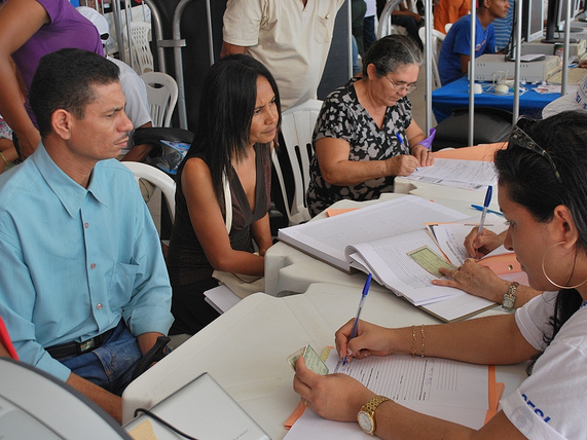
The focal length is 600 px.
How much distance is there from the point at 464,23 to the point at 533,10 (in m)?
0.44

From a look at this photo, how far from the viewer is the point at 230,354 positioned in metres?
1.15

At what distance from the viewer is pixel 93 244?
1488 millimetres

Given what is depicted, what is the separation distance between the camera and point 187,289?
6.43ft

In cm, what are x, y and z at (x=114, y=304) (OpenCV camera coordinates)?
(-47, 22, 160)

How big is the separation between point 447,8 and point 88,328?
4853mm

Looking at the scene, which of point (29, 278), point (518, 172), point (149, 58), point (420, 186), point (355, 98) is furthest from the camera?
point (149, 58)

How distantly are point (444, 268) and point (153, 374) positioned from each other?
0.70 metres

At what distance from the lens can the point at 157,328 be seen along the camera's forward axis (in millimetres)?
1605

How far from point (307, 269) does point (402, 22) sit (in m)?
6.84

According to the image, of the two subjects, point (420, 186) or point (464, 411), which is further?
point (420, 186)

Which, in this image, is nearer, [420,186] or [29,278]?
[29,278]

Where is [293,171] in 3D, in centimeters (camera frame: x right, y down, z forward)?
(0, -24, 294)

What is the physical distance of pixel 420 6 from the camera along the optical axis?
8.92 m

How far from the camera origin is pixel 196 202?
181 cm

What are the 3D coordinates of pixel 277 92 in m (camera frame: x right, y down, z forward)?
(-0.05, -0.42, 2.00)

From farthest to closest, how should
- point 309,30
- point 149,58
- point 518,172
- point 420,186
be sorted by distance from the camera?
point 149,58, point 309,30, point 420,186, point 518,172

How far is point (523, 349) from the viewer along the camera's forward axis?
1.09 metres

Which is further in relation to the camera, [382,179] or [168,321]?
[382,179]

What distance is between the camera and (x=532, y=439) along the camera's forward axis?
763 mm

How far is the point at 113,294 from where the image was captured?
1.59 metres

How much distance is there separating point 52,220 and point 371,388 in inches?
32.8

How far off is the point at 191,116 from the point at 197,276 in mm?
2410
